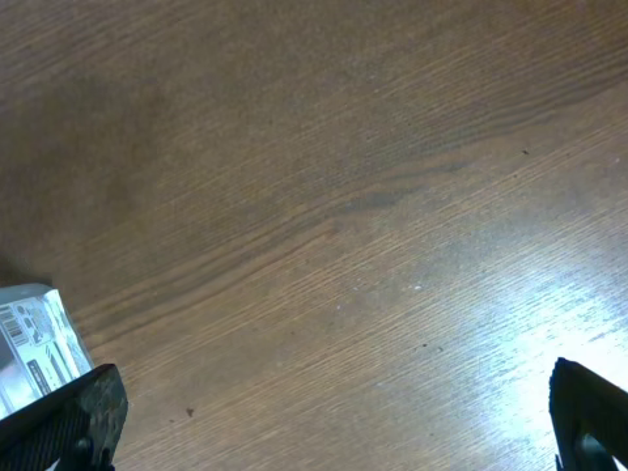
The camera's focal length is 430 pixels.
Estimate the camera's range to point (370,306).
A) 7.5 in B) 17.1 in C) 25.9 in D) 11.3 in
D
Estimate the camera's range to point (295,71).
A) 11.1 in B) 61.4 in C) 19.7 in D) 34.8 in
A
Estimate the camera's range to point (440,344).
A) 11.4 in B) 23.1 in
A
Estimate the camera's range to point (115,287).
A) 64.2 in B) 20.0 in C) 11.2 in D) 35.8 in
C
Estimate the camera's range to point (483,157).
A) 11.3 in B) 23.2 in
A
Estimate the camera's range to point (542,351).
A) 5.6 in B) 11.4 in C) 2.7 in
B
